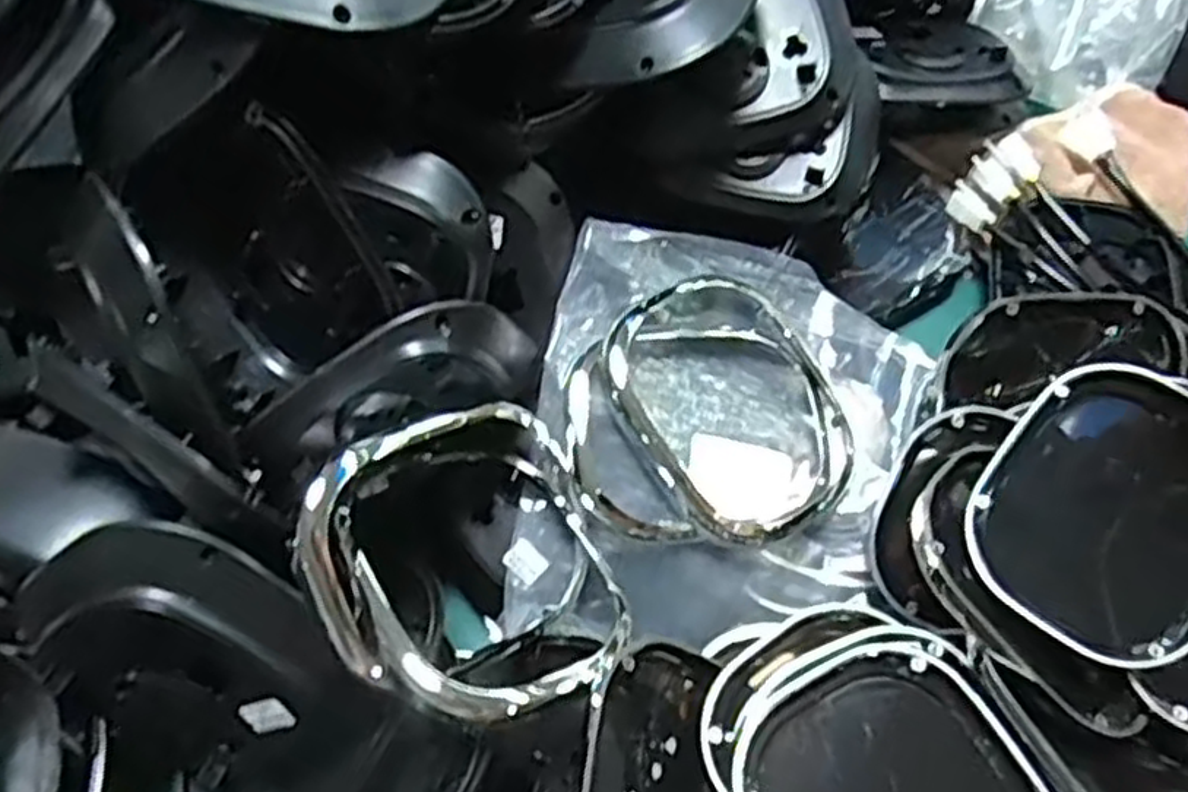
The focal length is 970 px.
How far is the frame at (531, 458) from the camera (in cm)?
43.3
